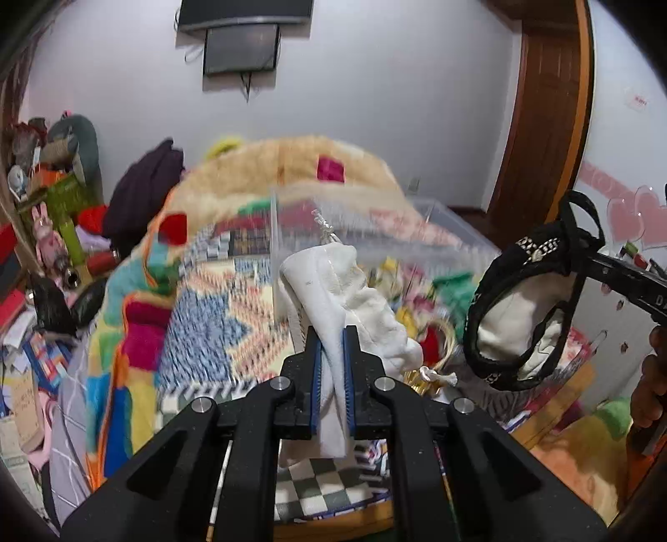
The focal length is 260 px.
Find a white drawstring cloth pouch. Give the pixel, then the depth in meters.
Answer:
(354, 300), 0.129 meters

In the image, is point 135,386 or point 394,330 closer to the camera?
point 394,330

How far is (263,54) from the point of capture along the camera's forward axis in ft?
3.08

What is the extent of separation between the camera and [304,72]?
1.12 meters

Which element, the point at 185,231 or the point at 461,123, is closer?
the point at 185,231

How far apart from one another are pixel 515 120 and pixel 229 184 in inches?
88.01

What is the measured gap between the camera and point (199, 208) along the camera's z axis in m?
0.55

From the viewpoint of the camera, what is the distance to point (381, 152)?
1.56 m

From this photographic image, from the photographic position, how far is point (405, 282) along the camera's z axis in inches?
8.41

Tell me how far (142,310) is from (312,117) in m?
1.37

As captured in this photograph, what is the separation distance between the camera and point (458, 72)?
1264 millimetres

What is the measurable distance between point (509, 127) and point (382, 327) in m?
2.39

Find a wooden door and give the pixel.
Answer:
(546, 124)

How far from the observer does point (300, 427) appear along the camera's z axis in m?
0.07

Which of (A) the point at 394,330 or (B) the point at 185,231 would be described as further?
(B) the point at 185,231

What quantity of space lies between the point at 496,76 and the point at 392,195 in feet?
5.98

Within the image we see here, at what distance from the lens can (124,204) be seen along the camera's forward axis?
54.2cm

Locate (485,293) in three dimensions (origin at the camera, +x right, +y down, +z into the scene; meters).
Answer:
(0.112, 0.018, 0.166)

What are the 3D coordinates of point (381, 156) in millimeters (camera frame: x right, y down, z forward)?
(318, -751, 1582)
